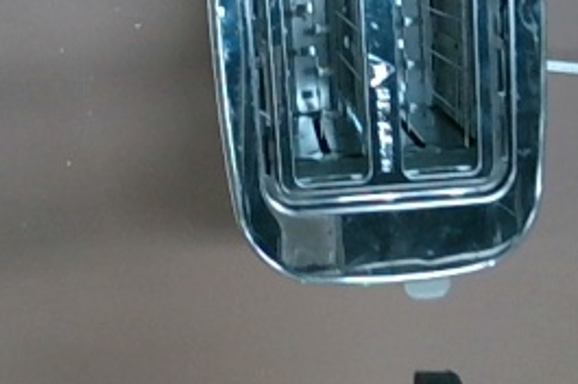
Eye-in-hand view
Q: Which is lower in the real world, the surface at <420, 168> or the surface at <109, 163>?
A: It's the surface at <109, 163>.
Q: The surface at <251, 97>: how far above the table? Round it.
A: It's 18 cm up.
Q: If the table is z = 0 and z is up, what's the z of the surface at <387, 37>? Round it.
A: It's 18 cm up.
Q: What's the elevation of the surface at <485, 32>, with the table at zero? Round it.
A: It's 17 cm up.
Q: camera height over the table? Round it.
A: It's 57 cm up.
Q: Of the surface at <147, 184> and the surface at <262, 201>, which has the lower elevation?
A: It's the surface at <147, 184>.
